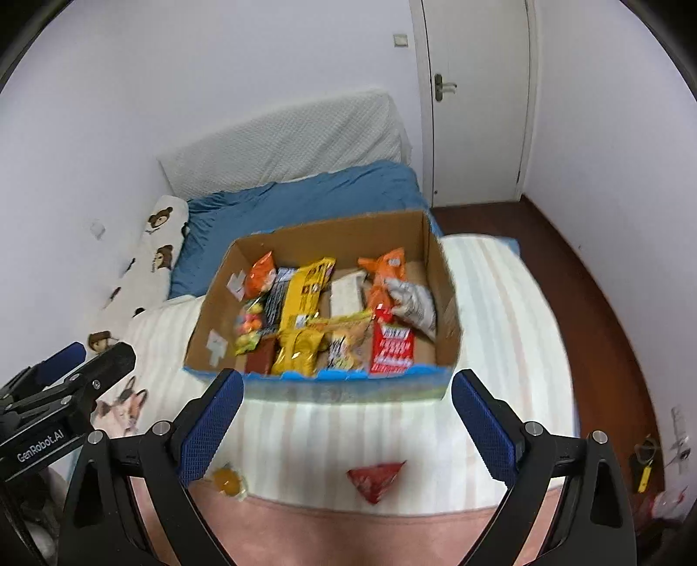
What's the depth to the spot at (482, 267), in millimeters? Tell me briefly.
From the lens, the spot at (482, 267) is about 418 mm away.
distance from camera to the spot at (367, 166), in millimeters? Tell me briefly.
From the lens, the spot at (367, 166) is about 1422 mm away.
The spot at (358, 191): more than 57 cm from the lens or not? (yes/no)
yes
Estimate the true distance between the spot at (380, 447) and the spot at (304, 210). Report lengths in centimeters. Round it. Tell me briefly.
The estimated distance from the spot at (304, 210) to the spot at (380, 447) is 118 cm.
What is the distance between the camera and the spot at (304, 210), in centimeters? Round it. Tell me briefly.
The range from the camera to the spot at (304, 210) is 127 cm.
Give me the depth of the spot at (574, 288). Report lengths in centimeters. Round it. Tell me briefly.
The distance between the lens and the spot at (574, 288) is 124 cm.
